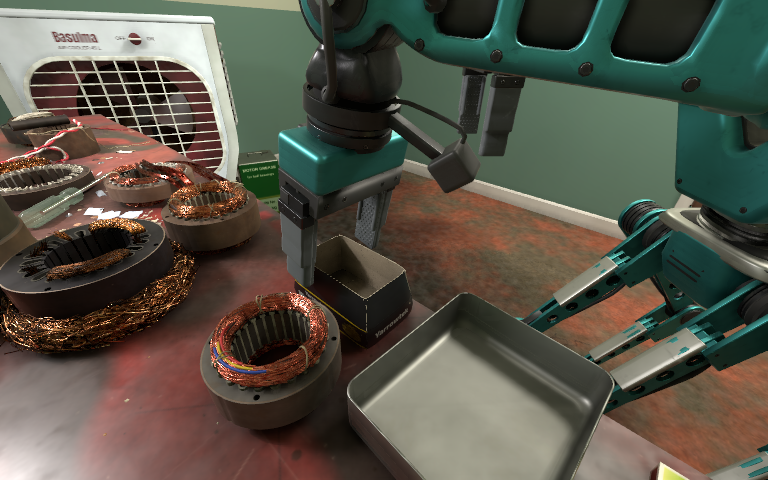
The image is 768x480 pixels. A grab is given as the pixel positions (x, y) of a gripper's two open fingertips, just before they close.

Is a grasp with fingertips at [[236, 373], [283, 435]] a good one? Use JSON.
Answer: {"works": false, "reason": "finger_hits_object"}

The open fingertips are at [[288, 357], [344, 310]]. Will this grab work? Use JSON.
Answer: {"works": true}

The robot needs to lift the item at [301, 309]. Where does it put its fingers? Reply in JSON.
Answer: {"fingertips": [[294, 347], [347, 320]]}

